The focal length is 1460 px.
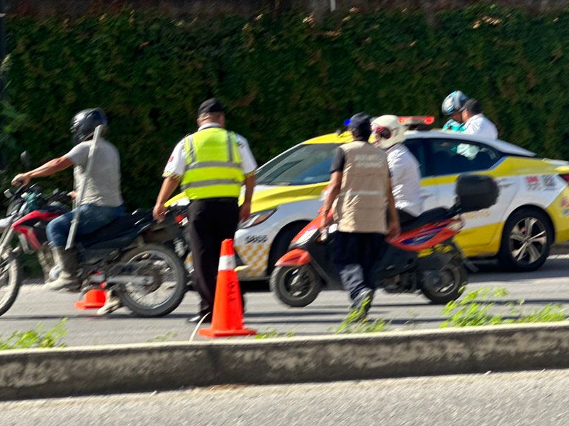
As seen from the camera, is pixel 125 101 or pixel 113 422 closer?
pixel 113 422

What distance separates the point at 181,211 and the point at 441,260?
2255 mm

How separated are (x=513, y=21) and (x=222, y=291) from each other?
11.1 m

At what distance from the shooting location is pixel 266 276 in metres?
13.8

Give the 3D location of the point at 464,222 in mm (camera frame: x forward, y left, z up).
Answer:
(14520, -1793, -95)

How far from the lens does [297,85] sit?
63.5 ft

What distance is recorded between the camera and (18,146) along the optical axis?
17612mm

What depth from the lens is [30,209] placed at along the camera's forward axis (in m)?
12.5

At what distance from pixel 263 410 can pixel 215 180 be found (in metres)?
3.24

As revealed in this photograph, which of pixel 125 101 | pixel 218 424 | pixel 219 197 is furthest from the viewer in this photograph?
pixel 125 101

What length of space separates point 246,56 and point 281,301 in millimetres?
7329

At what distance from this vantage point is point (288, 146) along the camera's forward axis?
63.9 feet

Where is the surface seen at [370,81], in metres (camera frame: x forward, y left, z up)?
(19.69, -1.16, 1.79)

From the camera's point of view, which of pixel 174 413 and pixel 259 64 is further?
pixel 259 64

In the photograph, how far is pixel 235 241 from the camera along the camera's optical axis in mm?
13466

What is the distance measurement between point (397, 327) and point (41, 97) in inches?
370

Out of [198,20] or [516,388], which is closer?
[516,388]

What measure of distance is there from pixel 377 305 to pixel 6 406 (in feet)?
16.3

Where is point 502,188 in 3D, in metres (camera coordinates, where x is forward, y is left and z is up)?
(14.88, -2.22, 0.25)

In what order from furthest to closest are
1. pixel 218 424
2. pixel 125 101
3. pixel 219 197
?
pixel 125 101
pixel 219 197
pixel 218 424

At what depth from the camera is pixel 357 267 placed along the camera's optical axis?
1112 cm

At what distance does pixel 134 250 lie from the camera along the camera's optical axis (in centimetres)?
1227

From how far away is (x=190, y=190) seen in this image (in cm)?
1124
